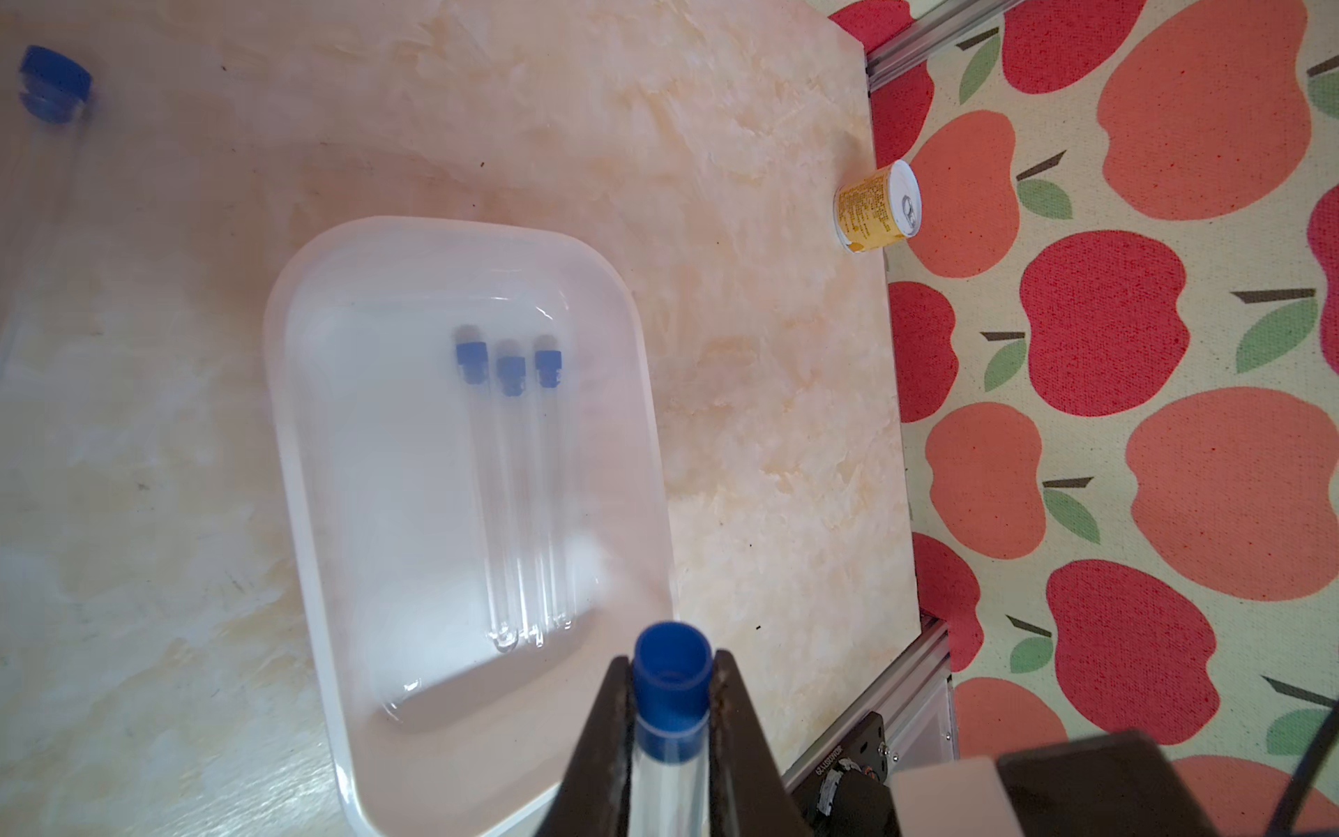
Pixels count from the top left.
Q1. If this photo were rotated a quarter turn anticlockwise, which part would the white tray at (453, 768) end up in, bottom or top?
A1. Bottom.

Q2. If a printed copy of the photo were rotated by 180 degrees twice, where would the white tray at (453, 768) be, left or right?
A2. Left.

